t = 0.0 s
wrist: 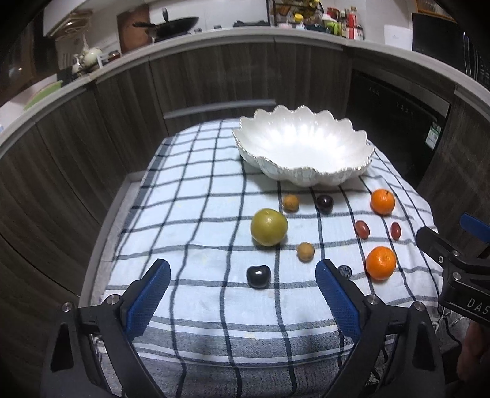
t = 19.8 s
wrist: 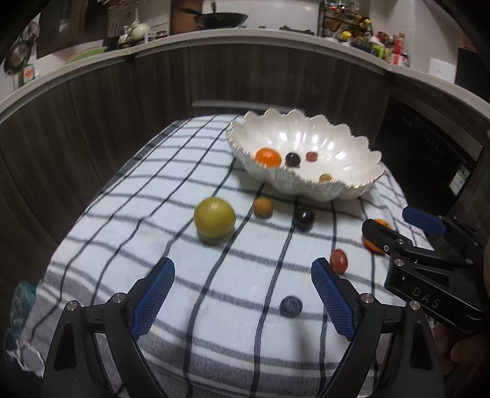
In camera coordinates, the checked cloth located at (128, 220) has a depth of 230 millimeters.
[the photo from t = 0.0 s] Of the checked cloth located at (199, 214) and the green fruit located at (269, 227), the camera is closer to the green fruit.
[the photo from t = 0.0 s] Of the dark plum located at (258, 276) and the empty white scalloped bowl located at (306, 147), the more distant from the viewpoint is the empty white scalloped bowl.
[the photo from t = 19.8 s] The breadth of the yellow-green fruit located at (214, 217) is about 46 millimeters.
